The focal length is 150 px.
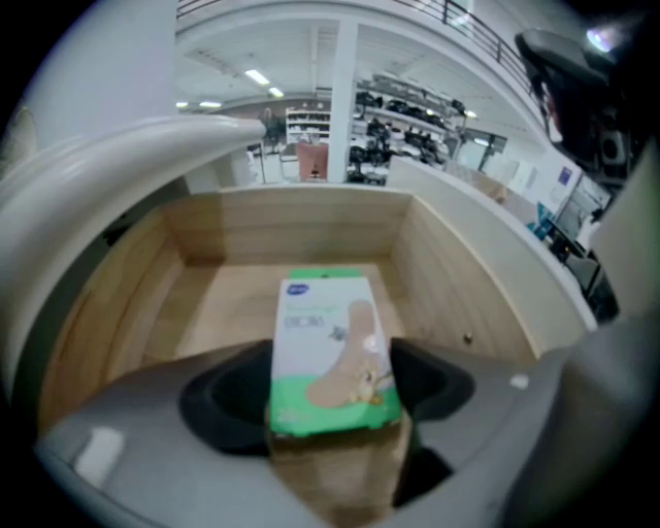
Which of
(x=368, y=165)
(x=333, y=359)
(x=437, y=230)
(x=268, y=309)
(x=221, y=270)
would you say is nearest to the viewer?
(x=333, y=359)

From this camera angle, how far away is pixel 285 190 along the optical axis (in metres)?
0.117

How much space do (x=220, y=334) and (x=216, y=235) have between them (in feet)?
0.312

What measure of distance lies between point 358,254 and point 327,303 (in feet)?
0.276

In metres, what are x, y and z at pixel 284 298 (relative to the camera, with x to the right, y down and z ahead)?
(-0.031, 0.022, 0.101)

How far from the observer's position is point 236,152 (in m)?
0.153

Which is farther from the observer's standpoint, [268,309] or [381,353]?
[268,309]

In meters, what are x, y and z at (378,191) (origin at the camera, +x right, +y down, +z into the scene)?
(0.043, -0.065, 0.125)

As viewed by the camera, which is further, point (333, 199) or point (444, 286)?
point (333, 199)

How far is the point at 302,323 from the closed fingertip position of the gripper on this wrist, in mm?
35

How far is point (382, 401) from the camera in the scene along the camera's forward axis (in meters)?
0.062

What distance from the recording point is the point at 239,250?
14.9 cm

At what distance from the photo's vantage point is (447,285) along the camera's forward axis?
94 mm

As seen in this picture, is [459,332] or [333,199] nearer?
[459,332]

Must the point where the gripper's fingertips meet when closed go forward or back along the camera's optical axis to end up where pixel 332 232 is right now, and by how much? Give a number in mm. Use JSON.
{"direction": "forward", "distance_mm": 37}

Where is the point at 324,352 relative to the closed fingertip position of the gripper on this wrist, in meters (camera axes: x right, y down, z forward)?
(-0.011, -0.005, -0.030)

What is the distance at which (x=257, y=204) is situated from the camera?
0.400 feet

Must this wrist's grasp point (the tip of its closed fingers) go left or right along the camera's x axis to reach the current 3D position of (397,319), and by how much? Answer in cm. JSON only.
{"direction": "right", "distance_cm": 5.0}

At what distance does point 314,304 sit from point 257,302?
0.060 m

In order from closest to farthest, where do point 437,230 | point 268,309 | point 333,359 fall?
point 333,359 → point 437,230 → point 268,309

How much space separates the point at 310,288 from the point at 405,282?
0.096 metres

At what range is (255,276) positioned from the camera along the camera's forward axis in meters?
0.146

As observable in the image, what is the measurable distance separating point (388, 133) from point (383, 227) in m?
2.696

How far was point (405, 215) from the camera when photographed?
0.140 m

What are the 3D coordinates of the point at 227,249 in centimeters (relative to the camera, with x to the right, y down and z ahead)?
(-10.8, -1.8, 14.6)

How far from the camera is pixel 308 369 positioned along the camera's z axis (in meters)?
0.073

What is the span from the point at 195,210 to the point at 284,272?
0.107 m
